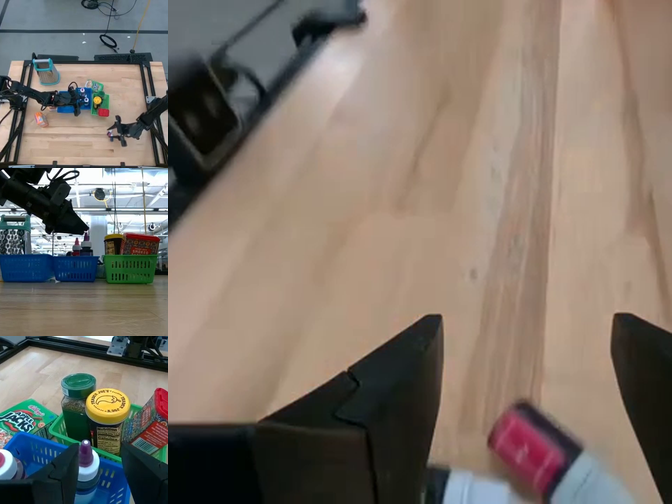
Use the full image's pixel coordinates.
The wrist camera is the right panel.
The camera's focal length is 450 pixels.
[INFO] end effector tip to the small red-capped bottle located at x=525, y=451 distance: 40 millimeters
